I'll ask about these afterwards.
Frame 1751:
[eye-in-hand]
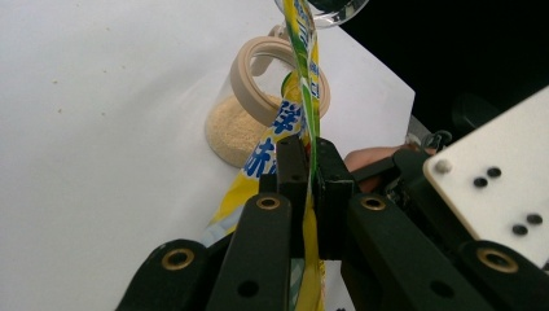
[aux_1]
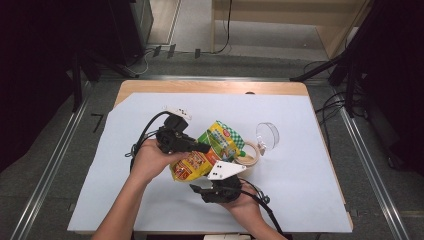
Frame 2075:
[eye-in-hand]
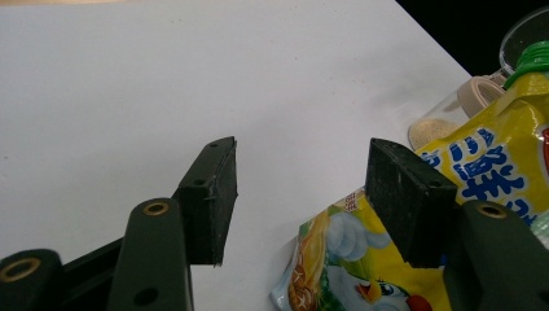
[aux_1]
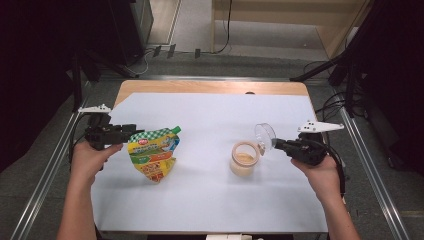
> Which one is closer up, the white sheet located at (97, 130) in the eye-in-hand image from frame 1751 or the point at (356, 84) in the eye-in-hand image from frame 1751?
the white sheet located at (97, 130) in the eye-in-hand image from frame 1751
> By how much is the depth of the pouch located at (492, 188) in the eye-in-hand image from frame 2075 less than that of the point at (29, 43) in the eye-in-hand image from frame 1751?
11.7 centimetres
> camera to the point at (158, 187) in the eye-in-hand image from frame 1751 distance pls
approximately 22.5 centimetres
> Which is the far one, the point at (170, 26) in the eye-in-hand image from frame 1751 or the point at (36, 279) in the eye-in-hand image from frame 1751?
the point at (170, 26) in the eye-in-hand image from frame 1751
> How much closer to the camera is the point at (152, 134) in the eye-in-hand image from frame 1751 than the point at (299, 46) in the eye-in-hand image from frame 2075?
12.8 centimetres
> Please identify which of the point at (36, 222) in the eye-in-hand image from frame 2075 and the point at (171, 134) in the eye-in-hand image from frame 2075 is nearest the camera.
the point at (36, 222) in the eye-in-hand image from frame 2075
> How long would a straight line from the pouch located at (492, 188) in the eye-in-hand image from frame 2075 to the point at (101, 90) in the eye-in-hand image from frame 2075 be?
approximately 26.2 centimetres
